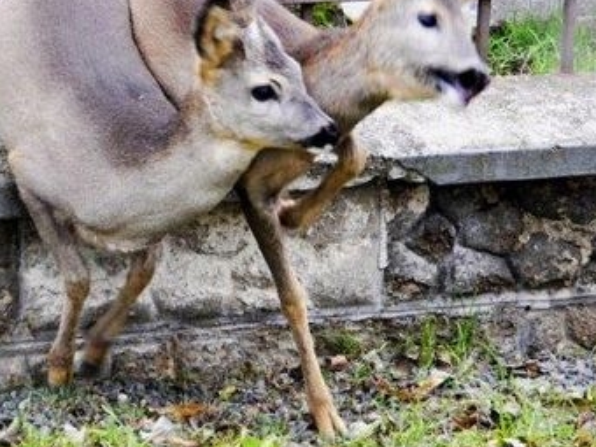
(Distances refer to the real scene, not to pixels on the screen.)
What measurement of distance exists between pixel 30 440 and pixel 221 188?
80 cm

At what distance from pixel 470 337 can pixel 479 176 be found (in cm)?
50

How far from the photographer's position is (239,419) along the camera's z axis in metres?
5.07

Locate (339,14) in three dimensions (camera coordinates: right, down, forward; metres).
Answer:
(0.14, -0.69, 6.40)

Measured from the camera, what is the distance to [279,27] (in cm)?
508

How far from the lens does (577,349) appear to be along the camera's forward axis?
5.60 meters

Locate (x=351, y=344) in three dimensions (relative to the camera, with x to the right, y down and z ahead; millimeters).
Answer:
(147, 335, 5405)

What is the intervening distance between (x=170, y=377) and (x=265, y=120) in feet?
3.35

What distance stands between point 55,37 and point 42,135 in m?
0.27

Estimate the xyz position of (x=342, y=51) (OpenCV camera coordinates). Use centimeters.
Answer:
(11, -43, 485)

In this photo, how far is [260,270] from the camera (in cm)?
529

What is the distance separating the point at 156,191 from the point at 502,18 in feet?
7.78

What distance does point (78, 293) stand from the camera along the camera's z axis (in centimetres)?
487

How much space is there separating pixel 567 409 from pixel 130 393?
3.81 feet

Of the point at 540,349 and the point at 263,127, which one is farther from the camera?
the point at 540,349

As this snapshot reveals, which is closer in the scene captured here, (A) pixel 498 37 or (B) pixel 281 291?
(B) pixel 281 291

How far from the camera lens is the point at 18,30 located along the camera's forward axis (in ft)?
16.1

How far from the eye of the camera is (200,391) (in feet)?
17.2

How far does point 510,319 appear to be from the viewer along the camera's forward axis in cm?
556

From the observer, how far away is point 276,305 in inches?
210

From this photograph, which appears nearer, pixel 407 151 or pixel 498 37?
pixel 407 151
